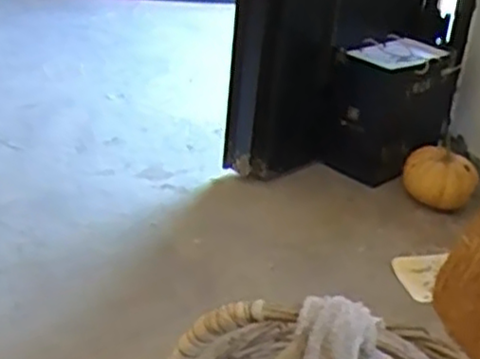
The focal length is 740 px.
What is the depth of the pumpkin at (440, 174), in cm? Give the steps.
Edges: (402, 178), (479, 178)
True size ≈ 17.5 cm
Apparent size = 479 - 402 = 77 px
Distance from the camera = focal length · true size / apparent size = 740 · 17.5 / 77 = 168.2 cm
